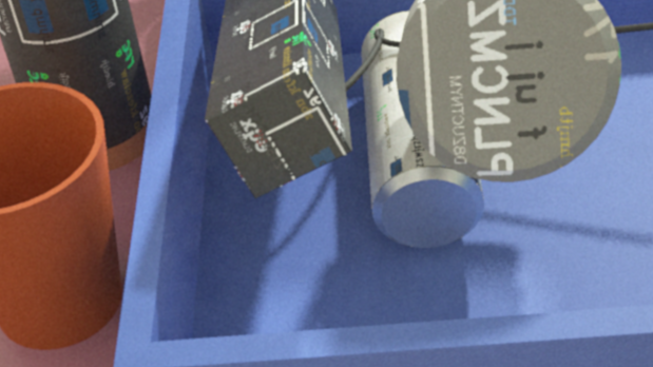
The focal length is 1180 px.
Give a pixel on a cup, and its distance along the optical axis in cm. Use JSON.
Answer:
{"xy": [40, 240], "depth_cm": 50.0}

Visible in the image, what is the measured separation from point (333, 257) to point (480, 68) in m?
0.159

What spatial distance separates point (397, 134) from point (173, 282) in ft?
0.431

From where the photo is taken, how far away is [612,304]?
54.4 cm

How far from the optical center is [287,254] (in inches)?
23.08

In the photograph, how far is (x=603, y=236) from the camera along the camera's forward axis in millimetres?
576

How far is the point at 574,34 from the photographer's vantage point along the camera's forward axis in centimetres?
45.1

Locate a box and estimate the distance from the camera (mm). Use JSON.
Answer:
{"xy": [279, 76], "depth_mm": 478}

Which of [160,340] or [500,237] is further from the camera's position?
[500,237]

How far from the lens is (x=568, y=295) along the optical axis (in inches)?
21.65

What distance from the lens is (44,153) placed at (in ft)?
1.850

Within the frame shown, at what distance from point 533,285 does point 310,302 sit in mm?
105

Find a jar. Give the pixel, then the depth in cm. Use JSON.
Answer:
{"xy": [506, 69], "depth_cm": 45.6}

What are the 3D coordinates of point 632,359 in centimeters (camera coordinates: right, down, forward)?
(11.6, 6.6, 44.9)

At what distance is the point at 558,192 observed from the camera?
1.972 ft

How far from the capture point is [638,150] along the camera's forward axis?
0.619 metres

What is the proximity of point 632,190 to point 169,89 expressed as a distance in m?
0.236

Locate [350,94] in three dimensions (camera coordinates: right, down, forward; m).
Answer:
(0.014, -0.051, 0.675)
